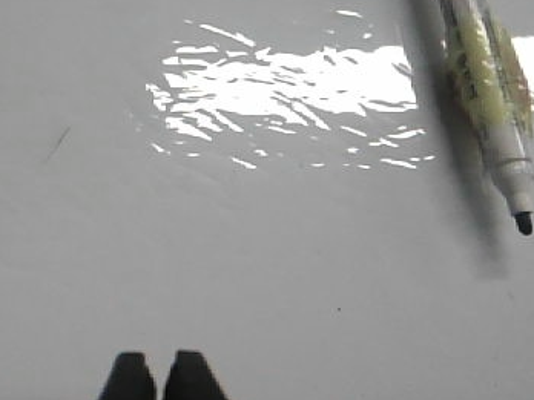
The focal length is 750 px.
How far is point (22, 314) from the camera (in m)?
0.264
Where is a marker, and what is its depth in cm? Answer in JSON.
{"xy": [484, 65], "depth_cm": 27.3}
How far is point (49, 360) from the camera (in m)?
0.258
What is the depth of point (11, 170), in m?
0.284
